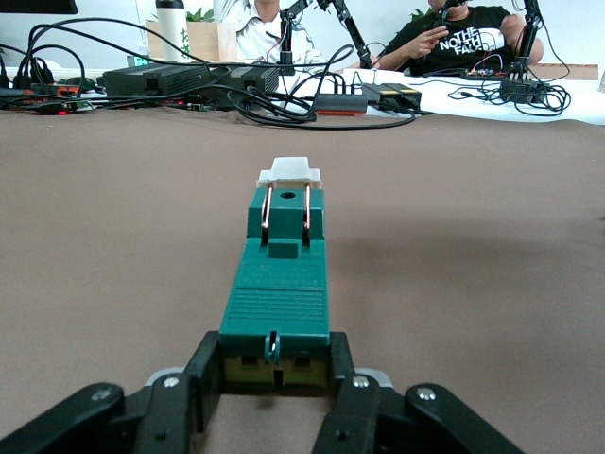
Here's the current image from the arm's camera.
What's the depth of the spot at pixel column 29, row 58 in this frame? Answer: 697 mm.
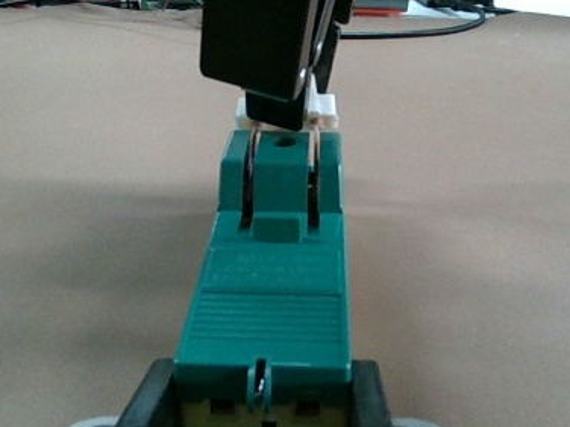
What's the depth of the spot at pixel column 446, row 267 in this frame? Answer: 221 mm.
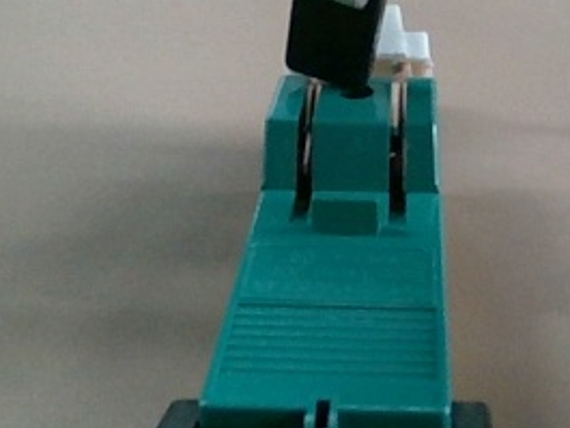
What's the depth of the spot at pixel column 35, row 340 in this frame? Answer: 206 mm.
